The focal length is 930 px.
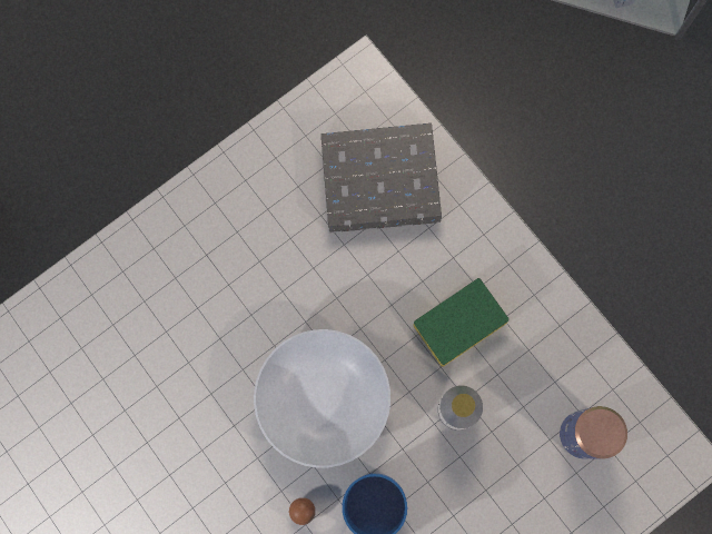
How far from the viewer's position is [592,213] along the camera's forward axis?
230.5 centimetres

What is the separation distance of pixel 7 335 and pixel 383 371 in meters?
0.564

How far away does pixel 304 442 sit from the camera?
4.295 ft

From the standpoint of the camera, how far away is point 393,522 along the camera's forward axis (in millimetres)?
1293

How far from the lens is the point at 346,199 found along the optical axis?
4.445 feet

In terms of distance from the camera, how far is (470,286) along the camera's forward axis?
132.6cm

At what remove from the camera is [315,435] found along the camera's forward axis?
51.94 inches

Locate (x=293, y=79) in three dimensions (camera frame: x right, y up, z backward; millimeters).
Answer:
(-163, 485, -2409)

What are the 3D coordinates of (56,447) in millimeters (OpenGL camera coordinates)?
(-433, -261, -1336)

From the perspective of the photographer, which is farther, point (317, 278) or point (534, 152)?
point (534, 152)

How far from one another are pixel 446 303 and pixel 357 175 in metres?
0.227

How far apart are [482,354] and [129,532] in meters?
0.560

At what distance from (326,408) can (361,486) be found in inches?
4.66

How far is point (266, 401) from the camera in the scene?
1309mm

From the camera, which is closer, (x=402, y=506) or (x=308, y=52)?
(x=402, y=506)

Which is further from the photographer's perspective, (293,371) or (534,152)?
(534,152)

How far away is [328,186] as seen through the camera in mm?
1360
